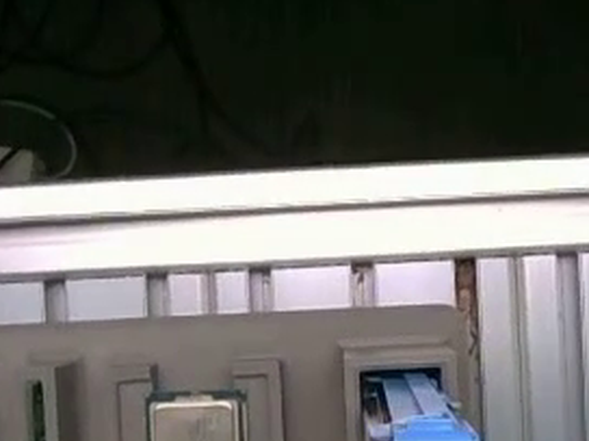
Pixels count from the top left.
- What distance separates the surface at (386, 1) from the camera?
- 118.1 centimetres
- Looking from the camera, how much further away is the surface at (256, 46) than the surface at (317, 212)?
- 85.7 centimetres
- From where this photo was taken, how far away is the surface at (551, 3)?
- 116.6 centimetres
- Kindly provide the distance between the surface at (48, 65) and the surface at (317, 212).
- 96.5 centimetres
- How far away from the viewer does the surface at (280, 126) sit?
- 118.4 centimetres
